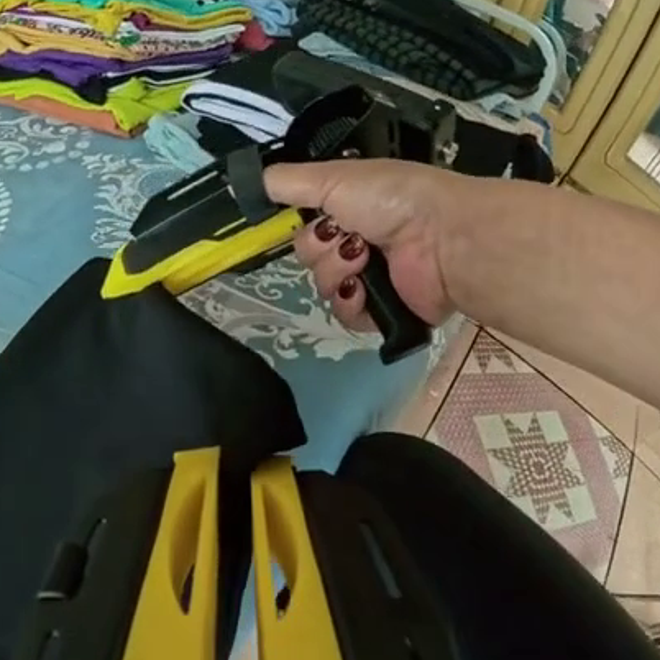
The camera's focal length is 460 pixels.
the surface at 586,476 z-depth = 1.338 m
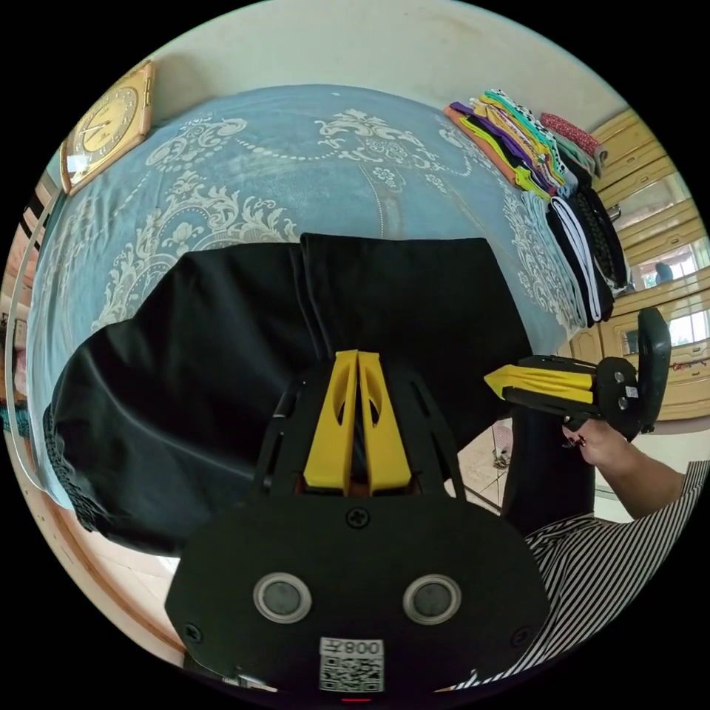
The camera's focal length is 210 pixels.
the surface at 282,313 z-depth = 0.210 m
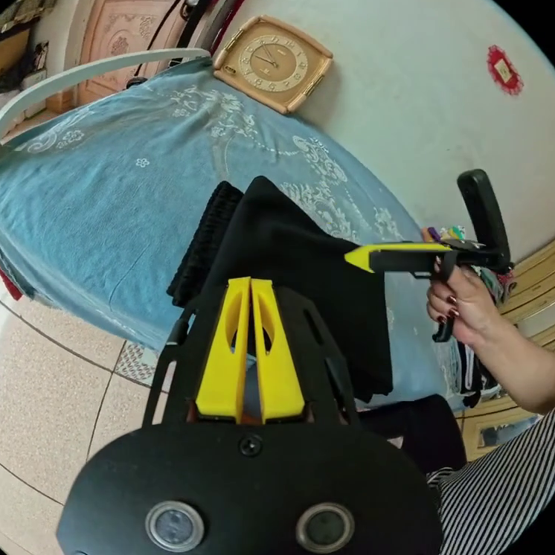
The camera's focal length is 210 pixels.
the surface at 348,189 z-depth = 0.753 m
